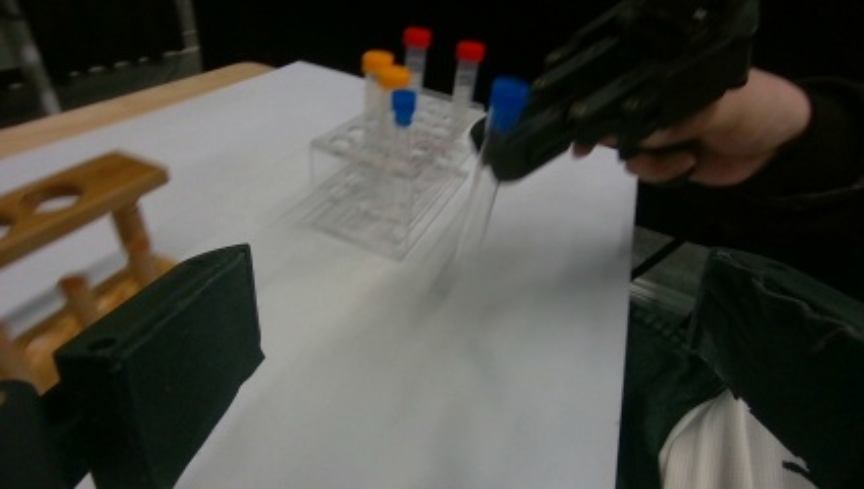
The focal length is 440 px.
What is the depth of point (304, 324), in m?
0.267
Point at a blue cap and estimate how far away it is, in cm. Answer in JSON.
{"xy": [512, 90], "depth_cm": 20.0}
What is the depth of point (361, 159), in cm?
29.9
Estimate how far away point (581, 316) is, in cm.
30.5
